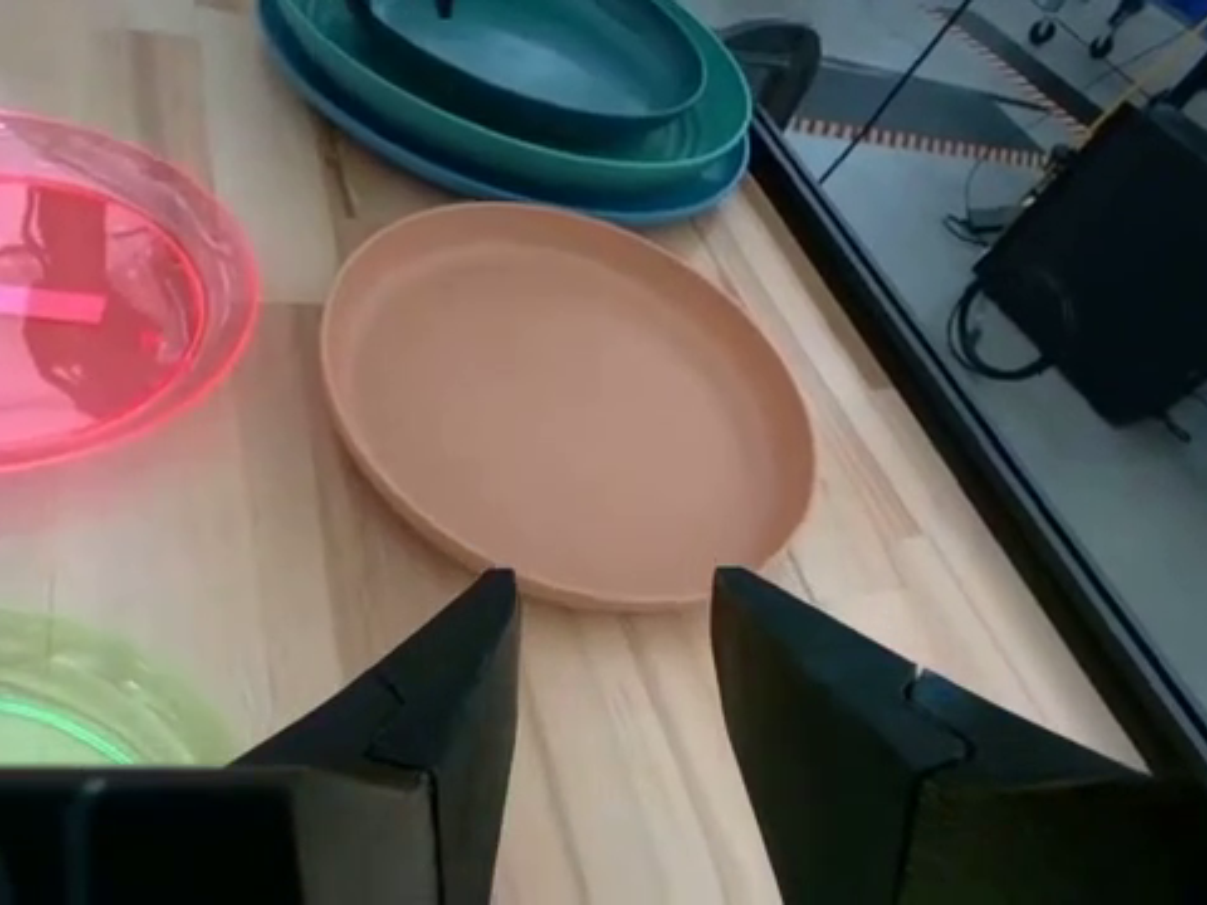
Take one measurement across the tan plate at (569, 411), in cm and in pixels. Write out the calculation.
True size ≈ 18.6 cm
Edges: (329, 306), (806, 508)
Size in pixels = √((806 − 329)² + (508 − 306)²) = 518 px
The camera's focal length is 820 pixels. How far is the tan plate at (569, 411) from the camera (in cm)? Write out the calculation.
Depth = focal length × true size ÷ size in pixels = 820 × 18.6 ÷ 518 = 29.4 cm
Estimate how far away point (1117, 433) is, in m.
2.02
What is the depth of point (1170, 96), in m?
2.69
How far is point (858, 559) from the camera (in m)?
0.31
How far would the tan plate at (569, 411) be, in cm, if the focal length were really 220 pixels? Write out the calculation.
Depth = focal length × true size ÷ size in pixels = 220 × 18.6 ÷ 518 = 7.9 cm
